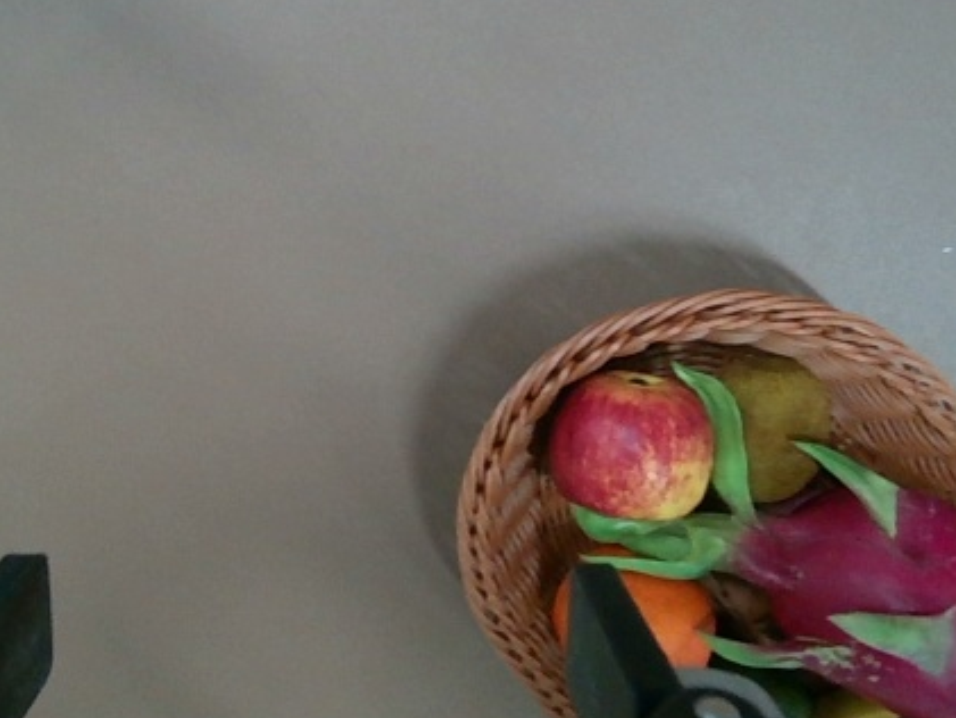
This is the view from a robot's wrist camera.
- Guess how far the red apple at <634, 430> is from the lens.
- 0.387 m
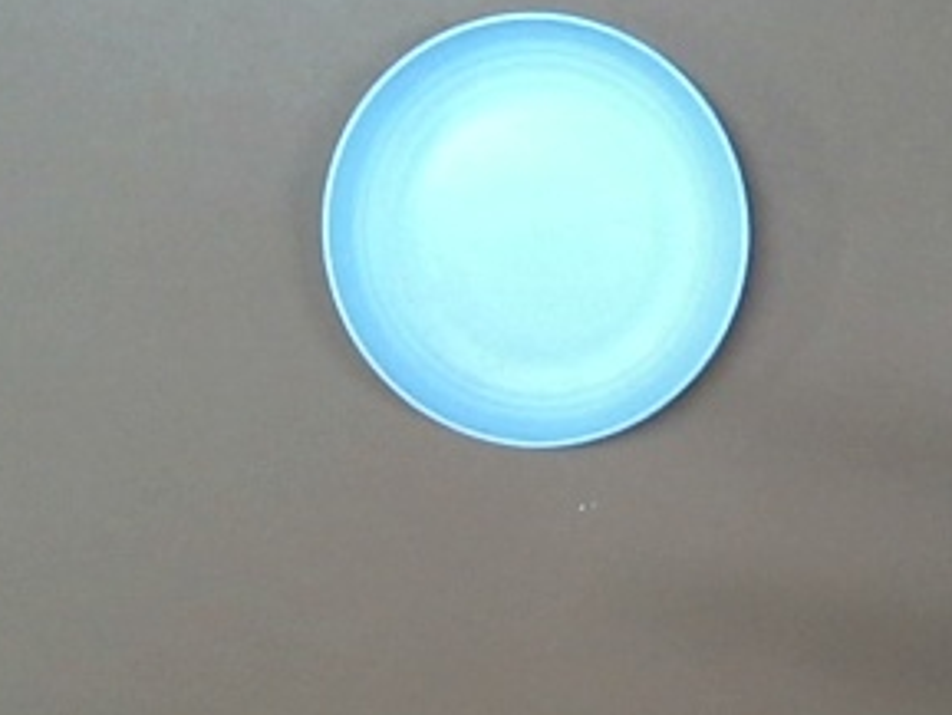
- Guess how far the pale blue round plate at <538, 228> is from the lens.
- 0.612 m
